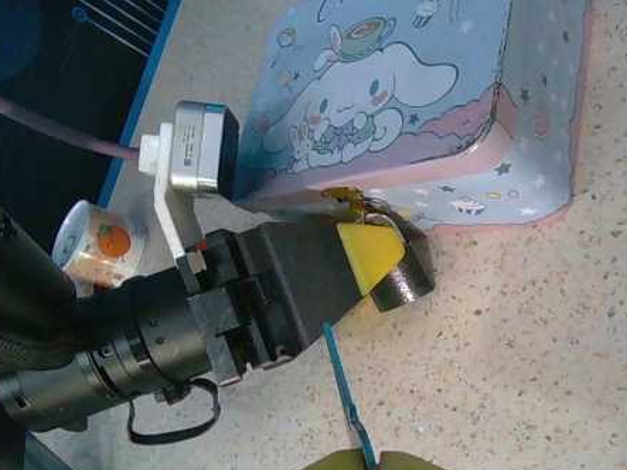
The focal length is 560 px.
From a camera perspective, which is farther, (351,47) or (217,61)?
(217,61)

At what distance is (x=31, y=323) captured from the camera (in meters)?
0.224

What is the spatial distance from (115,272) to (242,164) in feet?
0.972

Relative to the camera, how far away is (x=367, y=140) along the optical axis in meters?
0.245

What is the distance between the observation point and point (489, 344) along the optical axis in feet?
0.808

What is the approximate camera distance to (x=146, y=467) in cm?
42.9

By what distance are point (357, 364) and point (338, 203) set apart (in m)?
0.094

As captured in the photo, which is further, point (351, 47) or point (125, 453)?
point (125, 453)

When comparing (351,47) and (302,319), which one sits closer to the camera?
(302,319)

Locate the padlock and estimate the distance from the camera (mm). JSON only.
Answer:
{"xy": [404, 283], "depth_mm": 266}

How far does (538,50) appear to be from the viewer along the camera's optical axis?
0.730ft

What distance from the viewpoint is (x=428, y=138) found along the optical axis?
0.217m

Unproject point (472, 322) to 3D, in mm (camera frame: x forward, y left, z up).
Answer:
(258, -76, -42)

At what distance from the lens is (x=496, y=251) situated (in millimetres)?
262

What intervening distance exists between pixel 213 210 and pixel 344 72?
24.8 cm

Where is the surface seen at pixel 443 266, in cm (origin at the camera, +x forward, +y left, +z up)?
(28.3, -6.8, -1.7)

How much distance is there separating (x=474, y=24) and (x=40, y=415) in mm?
252

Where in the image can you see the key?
(343, 388)

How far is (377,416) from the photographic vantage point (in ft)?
0.916
